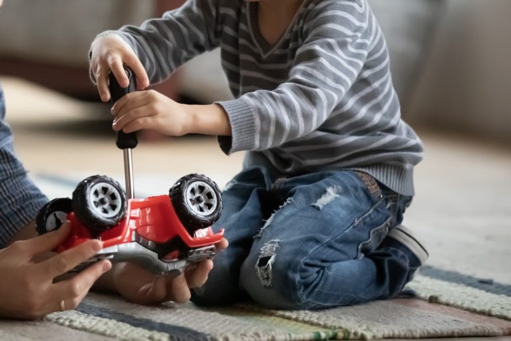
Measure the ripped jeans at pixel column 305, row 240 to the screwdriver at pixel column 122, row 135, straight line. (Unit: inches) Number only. 13
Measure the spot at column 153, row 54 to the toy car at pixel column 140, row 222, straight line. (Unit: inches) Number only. 17
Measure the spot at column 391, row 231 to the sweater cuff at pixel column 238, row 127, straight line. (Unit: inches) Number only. 16
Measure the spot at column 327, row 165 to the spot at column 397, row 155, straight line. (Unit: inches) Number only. 4
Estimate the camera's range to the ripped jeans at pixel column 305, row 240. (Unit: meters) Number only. 1.84
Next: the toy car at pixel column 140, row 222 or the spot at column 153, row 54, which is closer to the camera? toy car at pixel column 140, row 222
